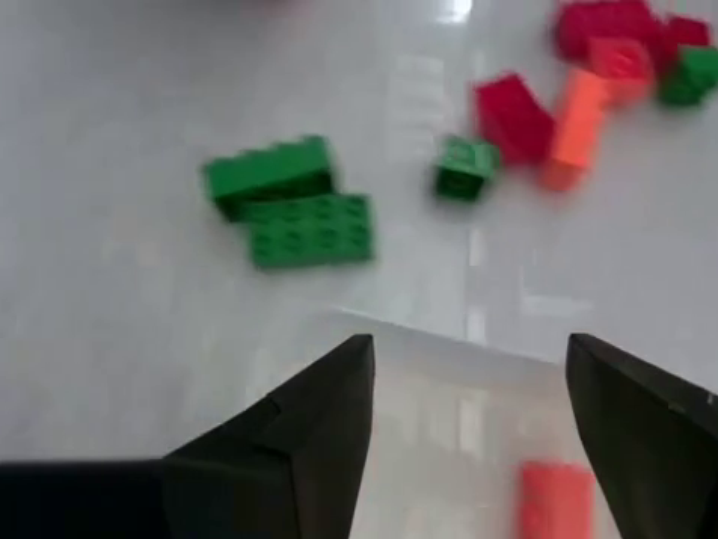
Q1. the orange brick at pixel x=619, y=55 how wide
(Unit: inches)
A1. ~1.5 in

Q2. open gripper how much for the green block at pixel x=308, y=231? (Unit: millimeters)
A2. ~35 mm

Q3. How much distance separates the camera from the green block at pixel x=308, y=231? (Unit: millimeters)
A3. ~251 mm

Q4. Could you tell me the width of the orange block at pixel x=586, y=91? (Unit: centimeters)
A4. ~2.4 cm

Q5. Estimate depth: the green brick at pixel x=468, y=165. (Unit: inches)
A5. ~10.3 in

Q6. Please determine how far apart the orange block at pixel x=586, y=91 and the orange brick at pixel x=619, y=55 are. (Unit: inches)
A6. ~1.9 in

